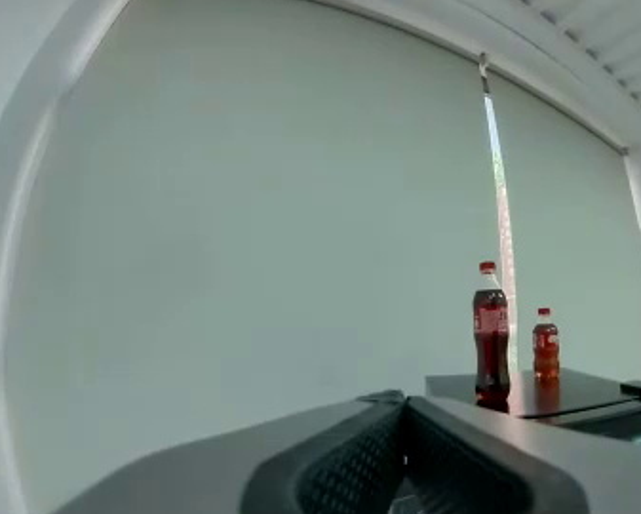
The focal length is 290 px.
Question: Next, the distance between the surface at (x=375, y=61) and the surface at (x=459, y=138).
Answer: 47.4 cm

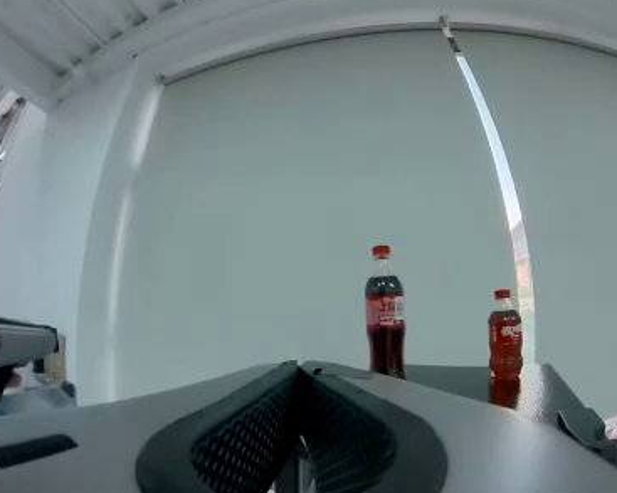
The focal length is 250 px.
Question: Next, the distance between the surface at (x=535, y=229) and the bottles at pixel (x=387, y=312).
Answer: 81.2 cm

